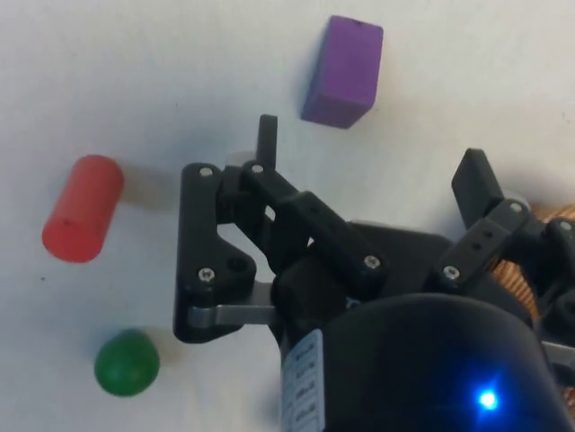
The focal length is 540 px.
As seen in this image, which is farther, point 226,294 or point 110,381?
point 110,381

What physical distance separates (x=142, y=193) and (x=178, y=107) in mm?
62

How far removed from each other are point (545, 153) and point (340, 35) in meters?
0.155

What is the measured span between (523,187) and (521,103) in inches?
2.41

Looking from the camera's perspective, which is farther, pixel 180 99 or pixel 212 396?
pixel 212 396

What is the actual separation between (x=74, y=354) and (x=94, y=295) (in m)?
0.063

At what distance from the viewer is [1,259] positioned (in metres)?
0.350

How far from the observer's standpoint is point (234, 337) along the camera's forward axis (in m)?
0.413

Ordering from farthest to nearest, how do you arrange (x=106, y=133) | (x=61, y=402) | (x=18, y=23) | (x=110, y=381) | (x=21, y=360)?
1. (x=61, y=402)
2. (x=21, y=360)
3. (x=110, y=381)
4. (x=106, y=133)
5. (x=18, y=23)

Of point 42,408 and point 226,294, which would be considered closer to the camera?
point 226,294

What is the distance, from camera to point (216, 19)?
27.2 centimetres

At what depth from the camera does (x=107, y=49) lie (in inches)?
10.89

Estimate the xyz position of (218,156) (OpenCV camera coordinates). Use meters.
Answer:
(-0.041, -0.040, 0.318)

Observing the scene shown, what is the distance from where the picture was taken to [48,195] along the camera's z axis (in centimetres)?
32.5

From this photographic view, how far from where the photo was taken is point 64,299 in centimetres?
37.5

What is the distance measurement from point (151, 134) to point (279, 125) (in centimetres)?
7.2

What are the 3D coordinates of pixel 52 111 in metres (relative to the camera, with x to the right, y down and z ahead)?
(-0.126, -0.061, 0.294)

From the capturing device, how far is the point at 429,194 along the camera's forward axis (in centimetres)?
35.0

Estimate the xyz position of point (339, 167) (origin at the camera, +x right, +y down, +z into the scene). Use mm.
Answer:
(30, -35, 330)

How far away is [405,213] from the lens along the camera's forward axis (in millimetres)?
358

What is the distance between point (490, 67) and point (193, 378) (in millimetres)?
311

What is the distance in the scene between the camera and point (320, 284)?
14.0cm

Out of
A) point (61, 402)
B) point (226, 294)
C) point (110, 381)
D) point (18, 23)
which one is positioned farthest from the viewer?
point (61, 402)
